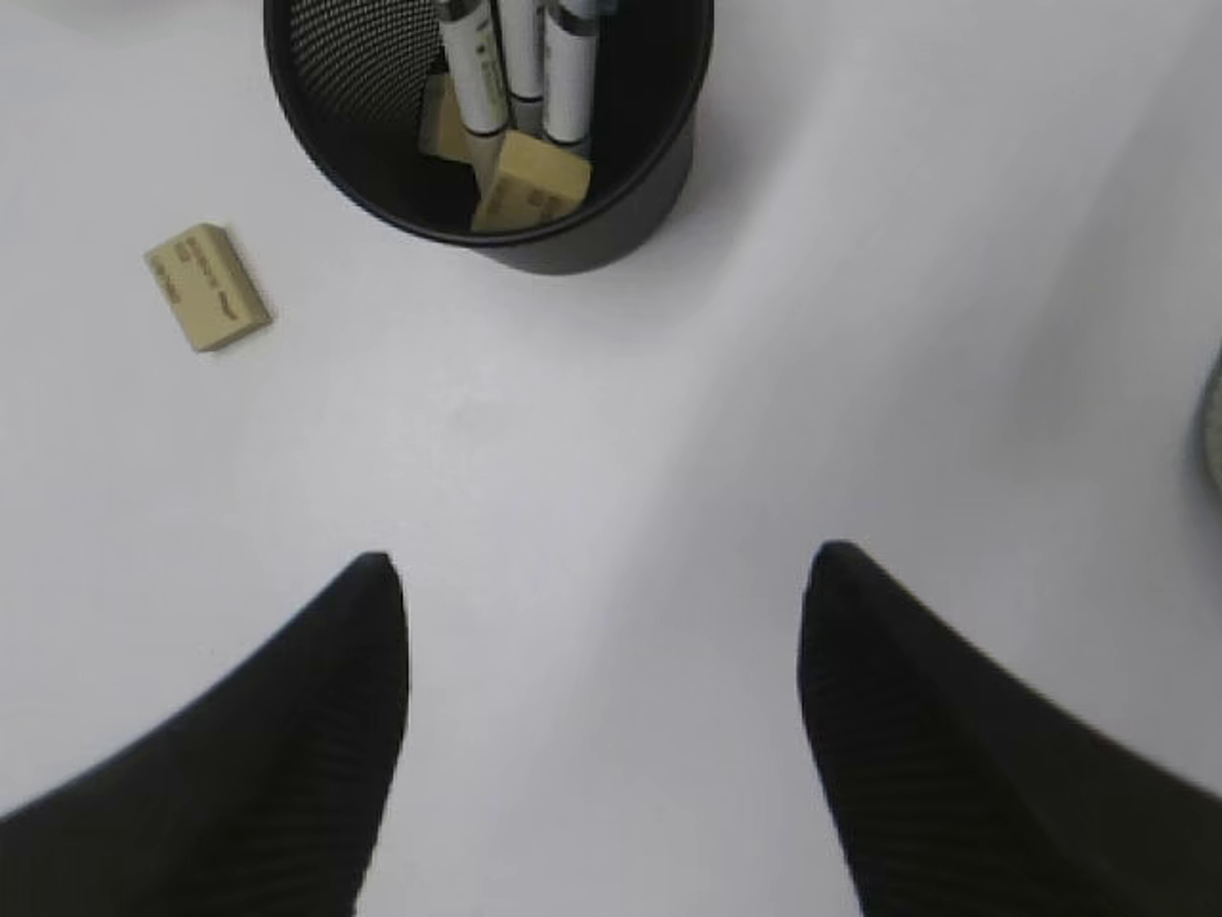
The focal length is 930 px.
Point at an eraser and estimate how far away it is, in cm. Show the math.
Location: (197, 268)
Edge pixels: (180, 236), (235, 339)
Span in the image = √((235 − 180)² + (339 − 236)²) = 117 px
Real span ≈ 3.2 cm
Depth = focal length × real span ÷ span in the image = 930 × 3.2 ÷ 117 = 25.4 cm
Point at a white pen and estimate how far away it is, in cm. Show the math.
Location: (566, 39)
Edge pixels: (545, 79), (594, 79)
Span in the image = 594 − 545 = 49 px
Real span ≈ 1.0 cm
Depth = focal length × real span ÷ span in the image = 930 × 1.0 ÷ 49 = 19.0 cm
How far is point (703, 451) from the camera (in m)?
0.27
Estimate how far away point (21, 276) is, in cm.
27.5
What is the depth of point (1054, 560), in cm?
26.2
